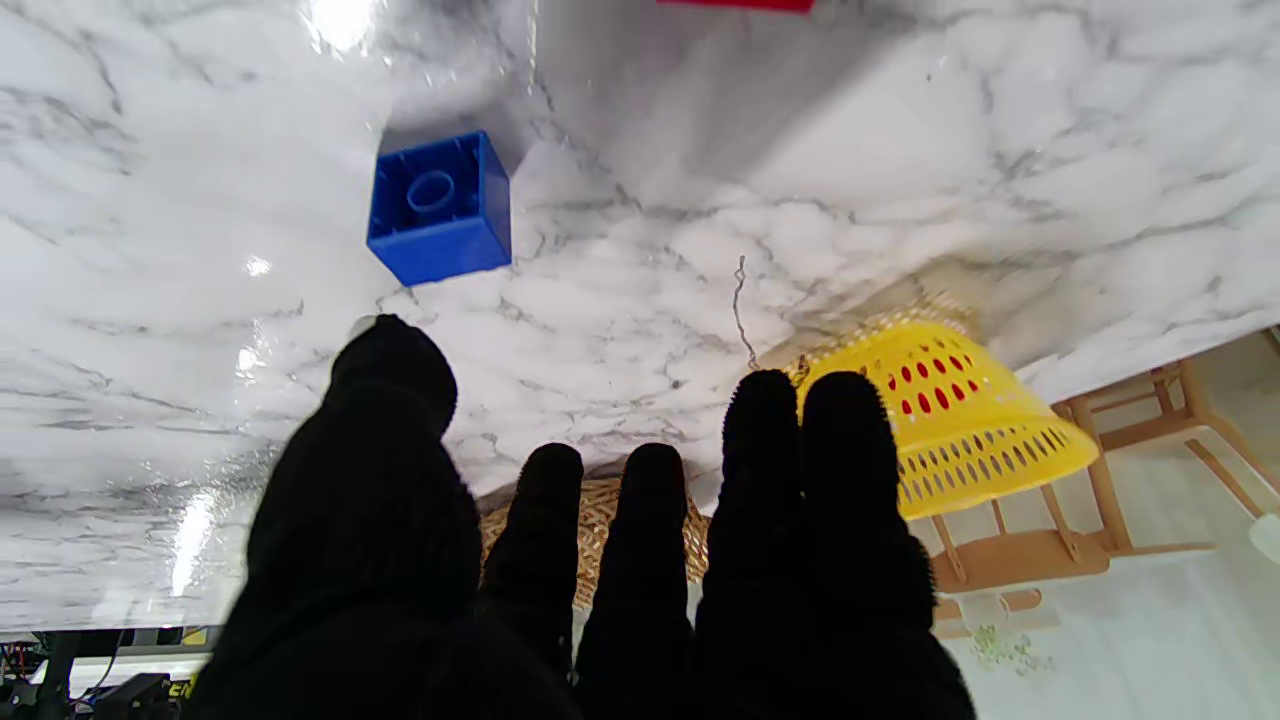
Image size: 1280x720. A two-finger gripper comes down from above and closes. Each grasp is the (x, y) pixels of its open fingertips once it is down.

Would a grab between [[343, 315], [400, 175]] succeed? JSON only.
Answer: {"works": false, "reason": "finger_hits_object"}

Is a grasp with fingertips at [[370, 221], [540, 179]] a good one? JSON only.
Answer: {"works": true}

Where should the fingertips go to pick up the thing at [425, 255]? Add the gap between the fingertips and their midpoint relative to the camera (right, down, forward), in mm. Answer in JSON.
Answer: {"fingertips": [[336, 226], [577, 203]], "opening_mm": 71, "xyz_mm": [-50, -49, 161]}

